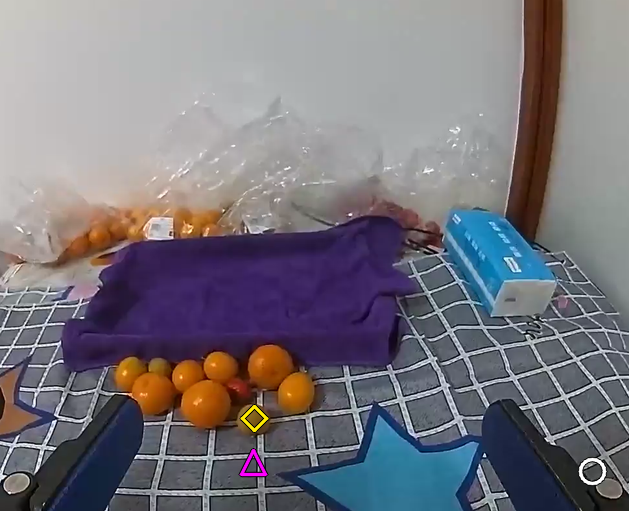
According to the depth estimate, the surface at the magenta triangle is 0.29 m from the camera.
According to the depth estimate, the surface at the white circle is 0.24 m from the camera.
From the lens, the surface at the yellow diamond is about 0.31 m away.
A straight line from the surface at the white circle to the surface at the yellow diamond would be 0.30 m long.
